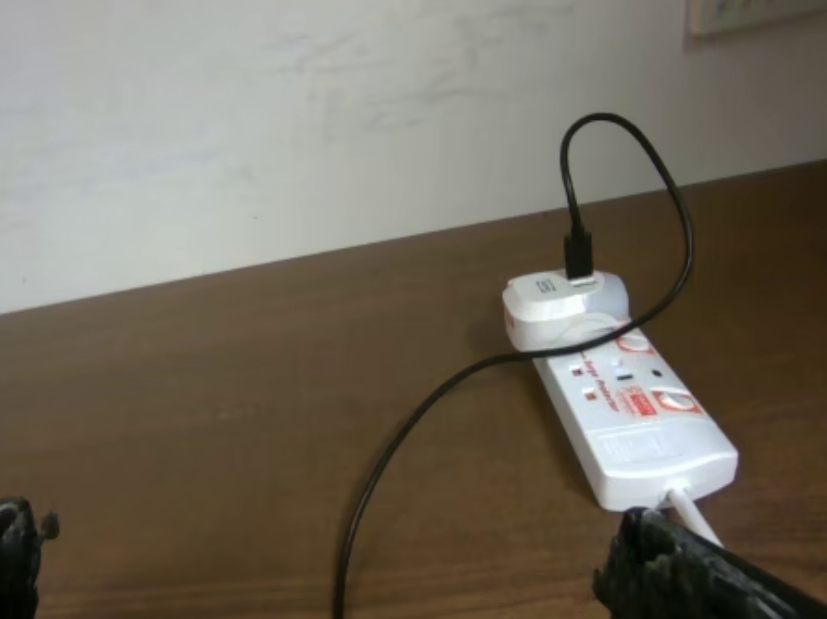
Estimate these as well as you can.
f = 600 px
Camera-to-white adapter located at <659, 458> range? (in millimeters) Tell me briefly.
281 mm from the camera.

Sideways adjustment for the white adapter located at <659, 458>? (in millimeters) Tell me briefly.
About 153 mm right, I think.

